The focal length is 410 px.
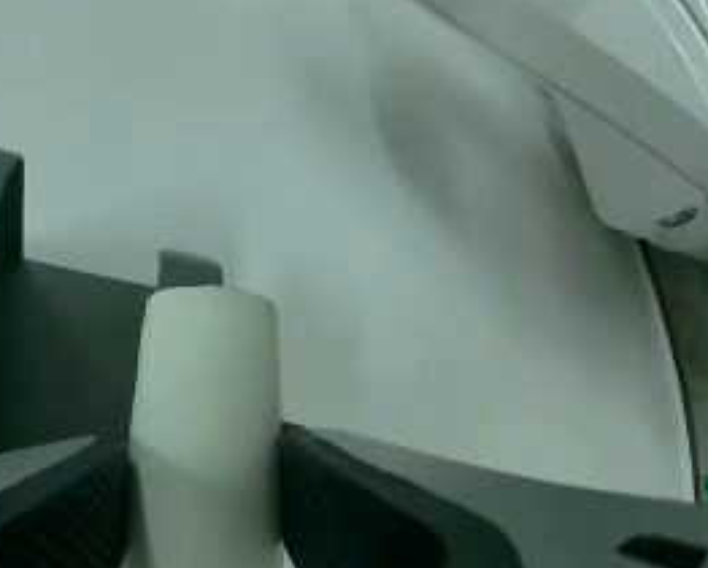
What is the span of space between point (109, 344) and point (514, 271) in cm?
38.0

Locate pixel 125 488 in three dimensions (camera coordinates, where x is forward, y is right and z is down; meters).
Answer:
(0.084, -0.050, 0.052)

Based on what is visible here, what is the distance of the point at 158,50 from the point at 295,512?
27.4 cm

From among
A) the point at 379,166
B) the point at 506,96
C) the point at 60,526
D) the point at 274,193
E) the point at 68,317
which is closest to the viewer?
the point at 60,526

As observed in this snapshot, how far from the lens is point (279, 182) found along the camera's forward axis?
0.261 m

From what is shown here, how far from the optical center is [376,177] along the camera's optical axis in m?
0.326

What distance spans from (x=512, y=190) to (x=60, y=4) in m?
0.477

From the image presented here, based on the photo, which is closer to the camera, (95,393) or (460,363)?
(95,393)

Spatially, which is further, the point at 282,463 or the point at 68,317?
the point at 68,317

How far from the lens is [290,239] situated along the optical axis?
0.256 metres

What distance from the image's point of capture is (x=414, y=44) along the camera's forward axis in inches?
17.26

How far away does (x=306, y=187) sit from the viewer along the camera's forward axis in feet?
0.905

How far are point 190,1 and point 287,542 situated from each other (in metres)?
0.341

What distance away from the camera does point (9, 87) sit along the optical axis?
0.154 metres

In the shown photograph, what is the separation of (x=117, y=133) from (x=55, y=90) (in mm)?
48

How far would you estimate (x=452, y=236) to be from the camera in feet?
1.219

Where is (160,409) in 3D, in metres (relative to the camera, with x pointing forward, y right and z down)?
(0.090, -0.044, 0.032)

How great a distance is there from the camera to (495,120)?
1.690 ft

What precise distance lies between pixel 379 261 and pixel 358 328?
55mm

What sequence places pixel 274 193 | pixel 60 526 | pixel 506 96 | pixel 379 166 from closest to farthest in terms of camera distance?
pixel 60 526
pixel 274 193
pixel 379 166
pixel 506 96

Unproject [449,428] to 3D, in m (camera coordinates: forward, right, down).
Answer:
(0.312, 0.072, 0.104)

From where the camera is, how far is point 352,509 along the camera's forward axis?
0.077 meters

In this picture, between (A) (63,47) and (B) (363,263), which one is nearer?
(A) (63,47)
